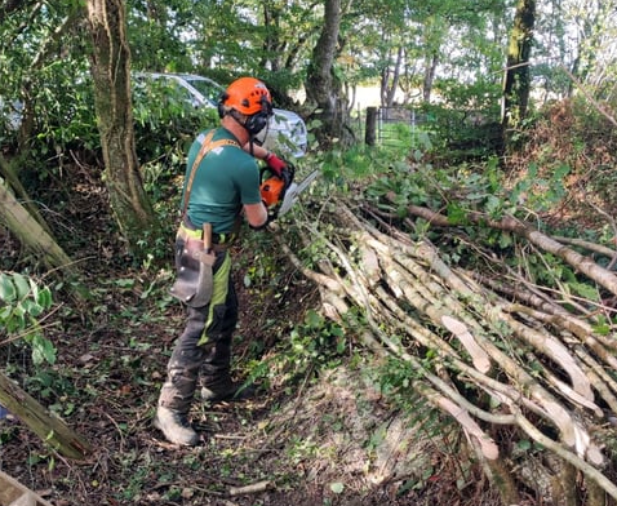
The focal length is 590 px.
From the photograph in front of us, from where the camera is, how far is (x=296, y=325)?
400 centimetres

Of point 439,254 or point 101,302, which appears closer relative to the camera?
point 439,254

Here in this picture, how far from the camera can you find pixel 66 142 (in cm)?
605

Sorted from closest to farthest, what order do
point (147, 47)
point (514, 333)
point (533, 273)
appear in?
point (514, 333)
point (533, 273)
point (147, 47)

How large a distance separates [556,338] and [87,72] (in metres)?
5.27

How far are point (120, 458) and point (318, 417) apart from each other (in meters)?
1.14

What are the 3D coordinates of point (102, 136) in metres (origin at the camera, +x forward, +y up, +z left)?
(5.16, 1.01, 1.78)

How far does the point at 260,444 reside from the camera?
338 cm

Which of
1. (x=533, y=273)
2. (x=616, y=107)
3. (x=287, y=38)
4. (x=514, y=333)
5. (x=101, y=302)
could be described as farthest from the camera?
(x=287, y=38)

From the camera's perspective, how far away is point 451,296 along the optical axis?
2886 millimetres

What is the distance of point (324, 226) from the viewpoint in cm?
402

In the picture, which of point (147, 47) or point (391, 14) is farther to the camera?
point (391, 14)

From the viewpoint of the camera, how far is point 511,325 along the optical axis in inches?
101

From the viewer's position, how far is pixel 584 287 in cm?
281

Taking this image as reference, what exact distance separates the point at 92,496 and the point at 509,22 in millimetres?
26616

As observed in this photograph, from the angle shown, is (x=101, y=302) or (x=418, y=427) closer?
(x=418, y=427)

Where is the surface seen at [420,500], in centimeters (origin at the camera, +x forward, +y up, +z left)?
(258, -111, -50)

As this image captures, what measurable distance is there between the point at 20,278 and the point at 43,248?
3.02m

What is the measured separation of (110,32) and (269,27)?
37.6 feet

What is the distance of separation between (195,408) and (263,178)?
155 centimetres

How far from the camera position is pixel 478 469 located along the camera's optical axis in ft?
7.79

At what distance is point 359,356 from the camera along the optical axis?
3249 mm

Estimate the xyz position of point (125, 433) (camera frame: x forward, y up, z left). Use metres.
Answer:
(3.51, -1.09, 1.10)
